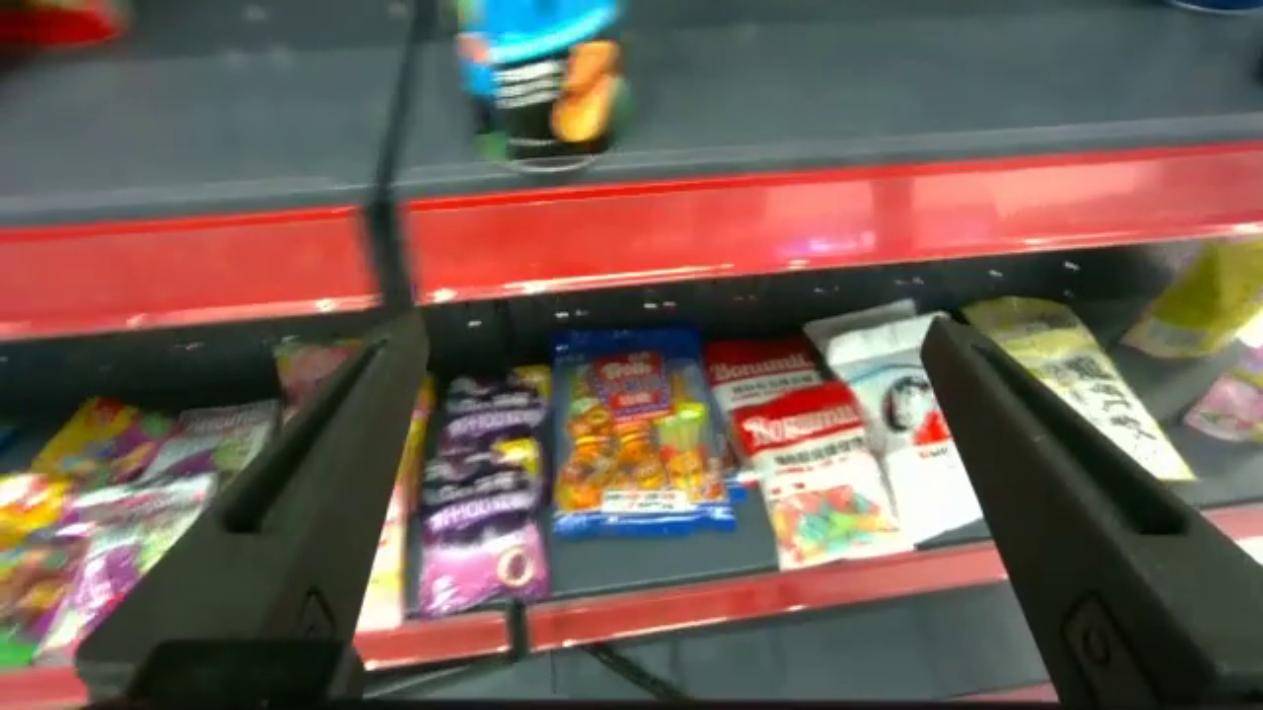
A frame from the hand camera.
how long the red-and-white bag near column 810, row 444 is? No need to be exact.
6 in.
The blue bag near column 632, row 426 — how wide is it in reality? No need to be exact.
6 in.
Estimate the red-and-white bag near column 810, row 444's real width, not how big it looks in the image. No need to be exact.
4 in.
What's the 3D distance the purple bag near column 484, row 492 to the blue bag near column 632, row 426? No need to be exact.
6 in.
